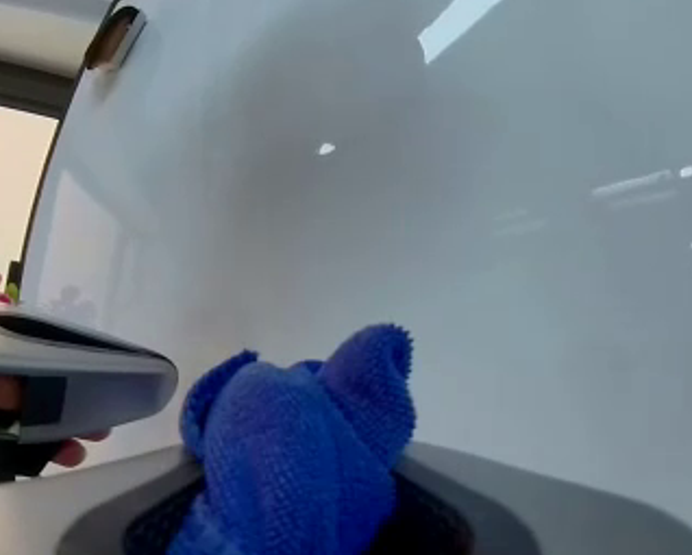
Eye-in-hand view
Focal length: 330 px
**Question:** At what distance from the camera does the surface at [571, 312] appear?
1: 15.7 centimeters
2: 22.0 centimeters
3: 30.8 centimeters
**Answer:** 2

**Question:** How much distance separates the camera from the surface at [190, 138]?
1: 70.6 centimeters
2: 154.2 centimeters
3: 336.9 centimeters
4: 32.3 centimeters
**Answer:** 4

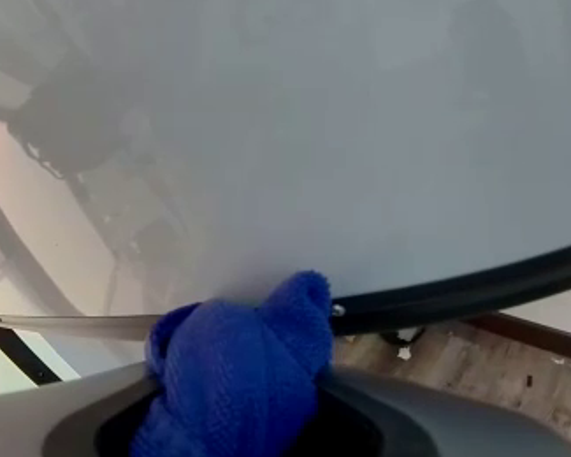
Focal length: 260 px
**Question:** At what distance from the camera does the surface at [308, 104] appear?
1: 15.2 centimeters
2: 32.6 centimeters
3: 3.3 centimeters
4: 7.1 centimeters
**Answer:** 4

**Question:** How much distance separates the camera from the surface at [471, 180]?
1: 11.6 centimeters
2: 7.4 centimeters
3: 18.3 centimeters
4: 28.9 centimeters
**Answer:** 2

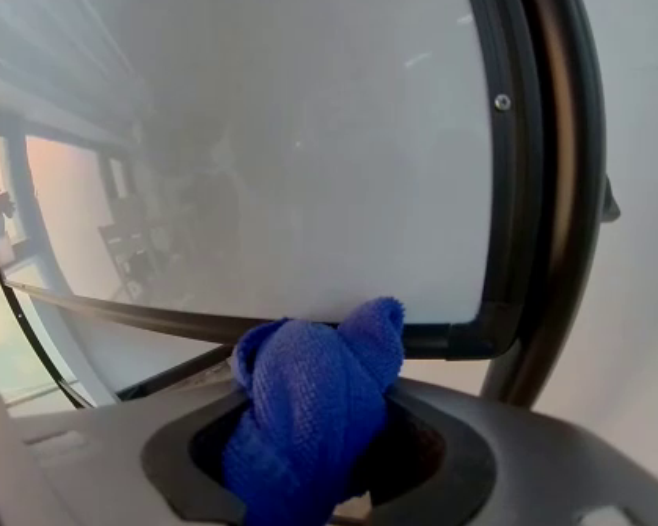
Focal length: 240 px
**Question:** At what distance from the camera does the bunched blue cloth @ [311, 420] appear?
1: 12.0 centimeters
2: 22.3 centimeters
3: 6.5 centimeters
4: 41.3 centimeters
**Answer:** 3

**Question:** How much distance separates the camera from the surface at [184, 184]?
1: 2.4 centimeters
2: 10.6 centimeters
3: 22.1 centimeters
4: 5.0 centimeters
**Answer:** 2

